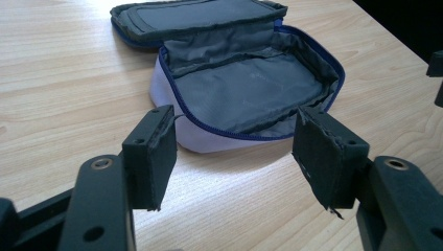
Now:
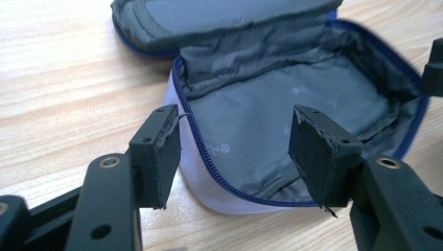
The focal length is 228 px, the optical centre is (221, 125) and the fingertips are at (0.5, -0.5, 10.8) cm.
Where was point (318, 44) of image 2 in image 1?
[270, 44]
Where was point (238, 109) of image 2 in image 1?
[209, 86]
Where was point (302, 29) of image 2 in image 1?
[256, 32]
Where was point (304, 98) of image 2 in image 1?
[259, 81]
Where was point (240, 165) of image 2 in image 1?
[210, 121]
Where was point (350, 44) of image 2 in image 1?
[294, 44]
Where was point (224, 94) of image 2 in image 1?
[198, 76]
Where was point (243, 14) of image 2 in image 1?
[211, 18]
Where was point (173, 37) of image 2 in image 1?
[159, 32]
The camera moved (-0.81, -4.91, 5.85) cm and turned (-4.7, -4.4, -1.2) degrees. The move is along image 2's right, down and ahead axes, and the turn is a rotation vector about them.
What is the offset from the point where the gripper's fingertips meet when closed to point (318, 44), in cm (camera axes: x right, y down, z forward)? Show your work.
In image 1: (270, 44)
Lens distortion: small
Without the rotation = (270, 44) rotated by (4.7, 4.4, 1.2) degrees = (293, 22)
Parallax in x = 293 - 318 = -25 px
Pixels from centre = 293 - 221 = 72 px
Depth = (focal length * move right - pixels from centre * move ahead) / parallax = (228 * (-0.81) - 72 * 5.85) / (-25) = (-184.68 - 421.2) / (-25) = -605.88 / (-25) = 24.2 cm
Right of the camera = (x - centre x) * depth / focal length = (318 - 221) * 24.2 / 228 = 10.3 cm
Down from the camera = (y - centre y) * depth / focal length = (44 - 125) * 24.2 / 228 = -8.6 cm
Offset = (right, down, depth) - fingertips = (10.3, -8.6, 24.2) - (0.5, -0.5, 10.8) = (9.8, -8.1, 13.4) cm
Between the fingers? no
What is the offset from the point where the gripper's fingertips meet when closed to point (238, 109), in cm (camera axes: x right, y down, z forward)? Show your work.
In image 1: (209, 86)
Lens distortion: small
Without the rotation = (209, 86) rotated by (4.7, 4.4, 1.2) degrees = (228, 66)
Parallax in y = 66 - 109 = -43 px
Pixels from centre = 66 - 125 = -59 px
Depth = (focal length * move down - pixels from centre * move ahead) / parallax = (228 * (-4.91) - (-59) * 5.85) / (-43) = (-1119.48 - (-345.15)) / (-43) = -774.33 / (-43) = 18.0 cm
Right of the camera = (x - centre x) * depth / focal length = (238 - 221) * 18.0 / 228 = 1.3 cm
Down from the camera = (y - centre y) * depth / focal length = (109 - 125) * 18.0 / 228 = -1.3 cm
Offset = (right, down, depth) - fingertips = (1.3, -1.3, 18.0) - (0.5, -0.5, 10.8) = (0.8, -0.8, 7.2) cm
Between the fingers? no
